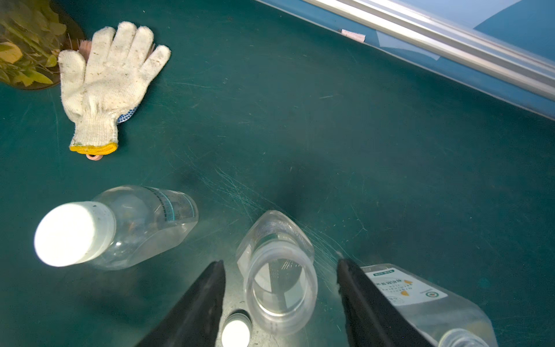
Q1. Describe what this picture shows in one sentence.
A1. Two dark gripper fingers reach toward a clear container on a dark green surface, with a white-capped bottle, a labelled container and a knitted glove around it.

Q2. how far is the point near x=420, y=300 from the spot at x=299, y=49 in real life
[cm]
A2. 38.3

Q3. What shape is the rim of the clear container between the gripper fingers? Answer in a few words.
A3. Round, like a ring

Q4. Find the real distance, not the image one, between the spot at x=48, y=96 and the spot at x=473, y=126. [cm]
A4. 74.9

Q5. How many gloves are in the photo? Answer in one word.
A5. One

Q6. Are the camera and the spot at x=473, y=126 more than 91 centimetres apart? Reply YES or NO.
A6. NO.

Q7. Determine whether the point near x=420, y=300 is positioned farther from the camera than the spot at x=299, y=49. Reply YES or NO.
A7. NO.

